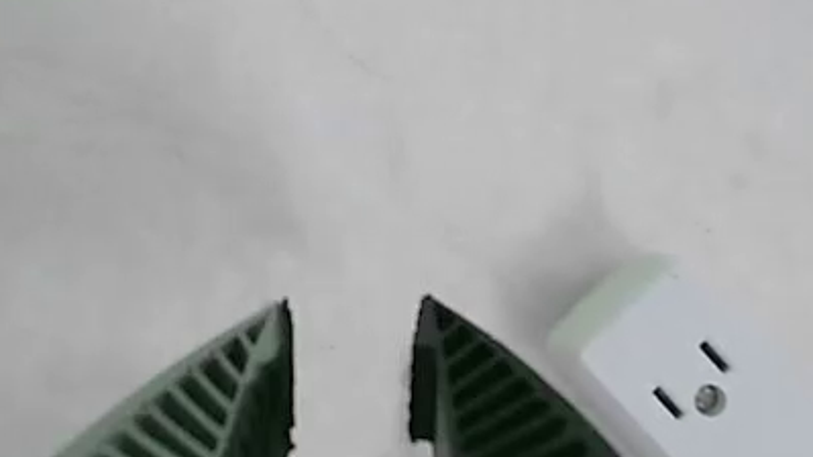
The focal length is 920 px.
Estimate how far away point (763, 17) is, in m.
0.173
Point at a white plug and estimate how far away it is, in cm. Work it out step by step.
Location: (687, 378)
Endpoints: (655, 456), (767, 344)
Apparent size = √((767 - 655)² + (456 - 344)²) = 158 px
Physical size ≈ 2.7 cm
Depth = focal length · physical size / apparent size = 920 · 2.7 / 158 = 15.7 cm
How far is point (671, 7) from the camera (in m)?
0.174
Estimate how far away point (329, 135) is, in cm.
17.2
